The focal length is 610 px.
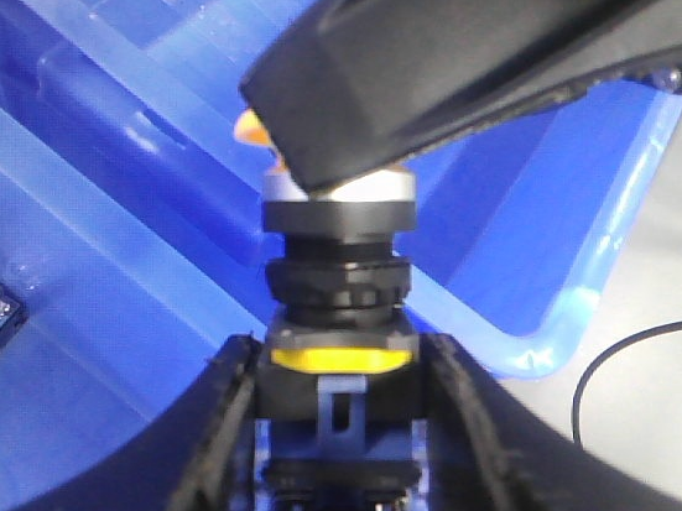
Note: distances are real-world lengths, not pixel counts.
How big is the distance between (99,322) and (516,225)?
0.760 ft

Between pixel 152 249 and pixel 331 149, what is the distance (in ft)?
0.341

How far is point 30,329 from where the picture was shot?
1.021ft

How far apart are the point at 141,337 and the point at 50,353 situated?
120 millimetres

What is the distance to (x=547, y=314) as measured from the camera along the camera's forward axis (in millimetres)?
222

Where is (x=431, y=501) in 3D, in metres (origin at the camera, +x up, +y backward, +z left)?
(-0.039, -0.099, -0.014)

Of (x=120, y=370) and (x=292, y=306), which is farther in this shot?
(x=120, y=370)

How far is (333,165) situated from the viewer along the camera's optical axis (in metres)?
0.097

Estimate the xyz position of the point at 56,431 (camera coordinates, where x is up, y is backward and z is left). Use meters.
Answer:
(-0.086, -0.300, 0.139)

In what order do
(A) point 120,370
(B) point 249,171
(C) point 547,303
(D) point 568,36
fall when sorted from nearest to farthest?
(D) point 568,36 < (B) point 249,171 < (C) point 547,303 < (A) point 120,370

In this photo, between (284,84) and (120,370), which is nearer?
(284,84)

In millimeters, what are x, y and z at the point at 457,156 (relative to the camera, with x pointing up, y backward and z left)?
(73, -446, -86)

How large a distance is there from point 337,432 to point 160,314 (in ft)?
0.349

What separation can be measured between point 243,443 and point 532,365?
14.2cm

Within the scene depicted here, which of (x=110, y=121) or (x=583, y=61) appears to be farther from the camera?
(x=110, y=121)

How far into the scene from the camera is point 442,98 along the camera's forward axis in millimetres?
93

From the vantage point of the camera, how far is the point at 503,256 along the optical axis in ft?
1.089

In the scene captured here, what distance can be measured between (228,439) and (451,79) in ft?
0.202

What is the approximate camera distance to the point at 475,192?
437mm

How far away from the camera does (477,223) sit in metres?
0.427

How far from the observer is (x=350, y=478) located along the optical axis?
97 millimetres

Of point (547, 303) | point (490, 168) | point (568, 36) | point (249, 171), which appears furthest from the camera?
point (490, 168)

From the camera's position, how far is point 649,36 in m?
0.086
